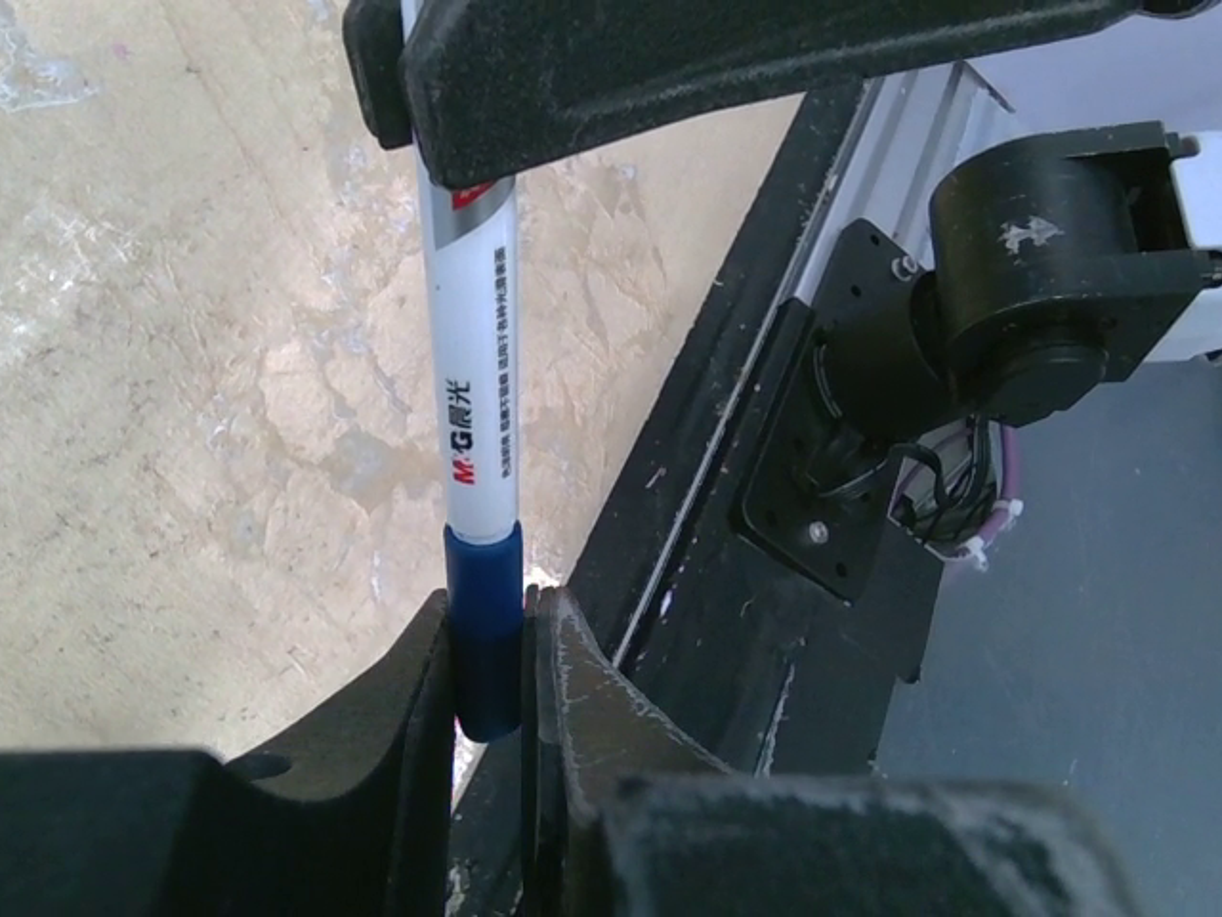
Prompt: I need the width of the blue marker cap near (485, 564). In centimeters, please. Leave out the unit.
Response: 1.1

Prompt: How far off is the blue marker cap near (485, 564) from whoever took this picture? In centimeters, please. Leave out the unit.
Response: 11.5

